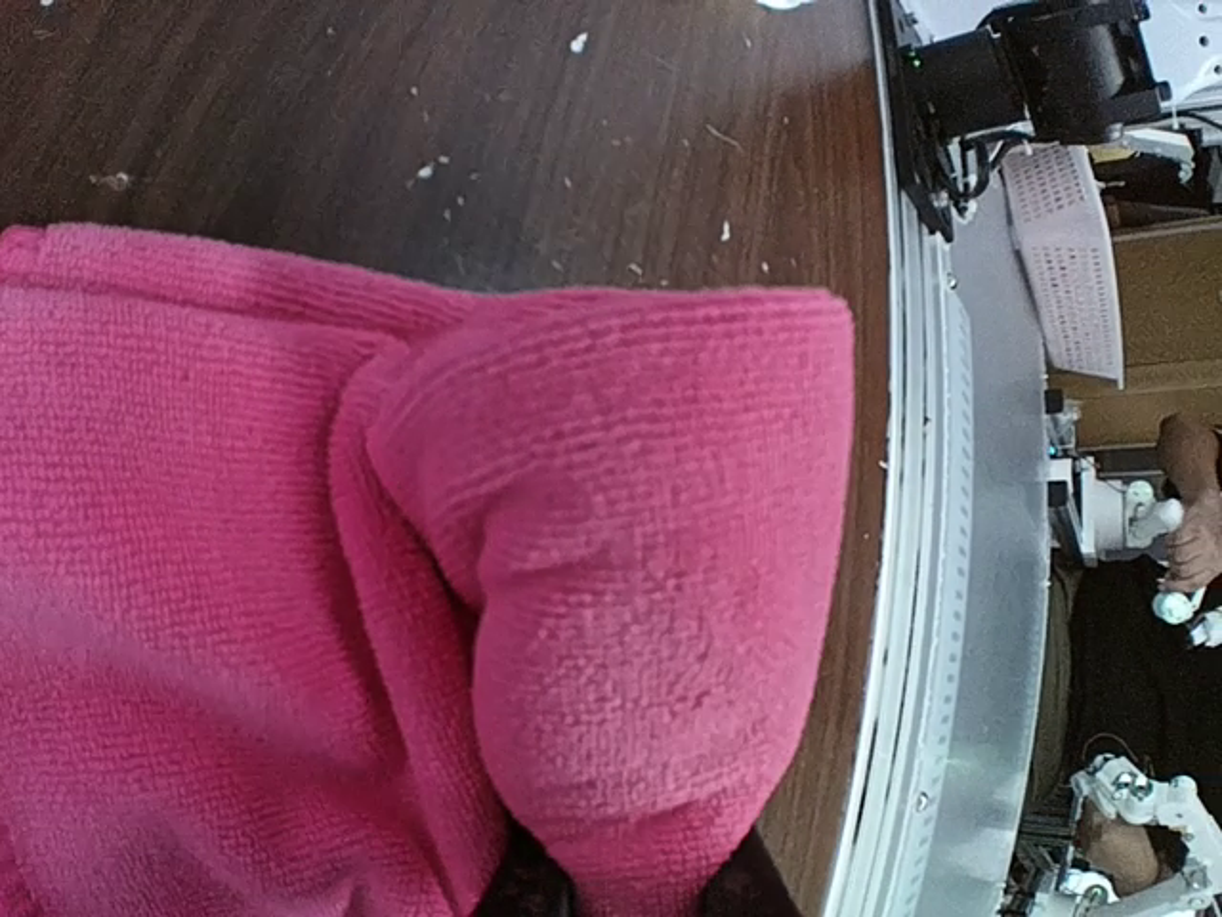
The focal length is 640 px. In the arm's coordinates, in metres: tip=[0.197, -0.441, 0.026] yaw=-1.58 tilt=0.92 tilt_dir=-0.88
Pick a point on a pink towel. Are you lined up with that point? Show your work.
Pink towel: at (384, 562)
Spot straight below the gripper: (535, 769)
Gap right in the image ~ -0.039 m
Gap up in the image ~ 0.041 m
Image right, in the arm's axes = (cos(yaw), sin(yaw)) = (cos(-1.58), sin(-1.58)) = (-0.009, -1.000)
Image up, in the arm's axes = (-sin(yaw), cos(yaw)) = (1.000, -0.009)
Move = gap right * image right + gap up * image up = -0.039 * (-0.009, -1.000) + 0.041 * (1.000, -0.009) = (0.041, 0.039) m
Target = tip + move = (0.197, -0.441) + (0.041, 0.039) = (0.238, -0.402) m
Distance to move = sqrt(0.041**2 + 0.039**2) = 0.057 m
Lined up (within 0.02 m)? 0.057 >= 0.02, so no
